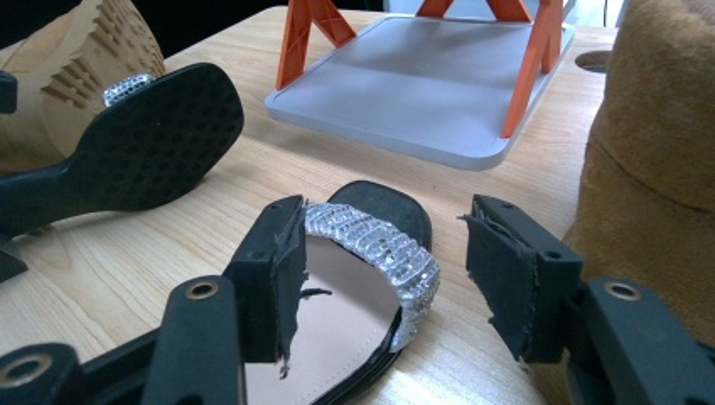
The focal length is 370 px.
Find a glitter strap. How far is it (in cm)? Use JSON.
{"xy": [368, 237], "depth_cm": 17.1}
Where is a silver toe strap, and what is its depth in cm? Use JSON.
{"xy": [132, 83], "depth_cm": 23.1}
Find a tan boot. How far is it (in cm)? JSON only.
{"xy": [95, 46], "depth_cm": 35.9}
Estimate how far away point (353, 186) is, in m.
0.24
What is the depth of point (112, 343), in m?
0.21
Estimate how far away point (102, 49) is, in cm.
36.8
